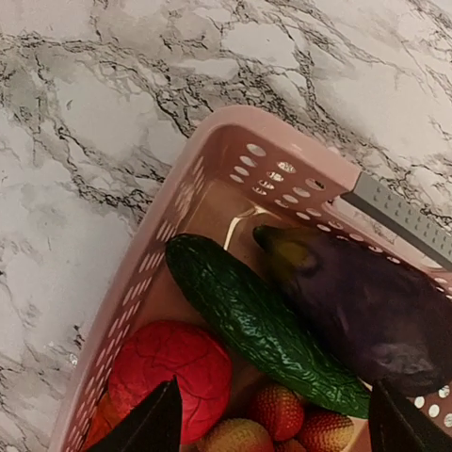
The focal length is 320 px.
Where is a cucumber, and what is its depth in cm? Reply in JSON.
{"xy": [245, 311], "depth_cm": 15.3}
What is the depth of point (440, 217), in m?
0.241
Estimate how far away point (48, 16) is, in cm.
16.5
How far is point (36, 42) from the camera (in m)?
0.163
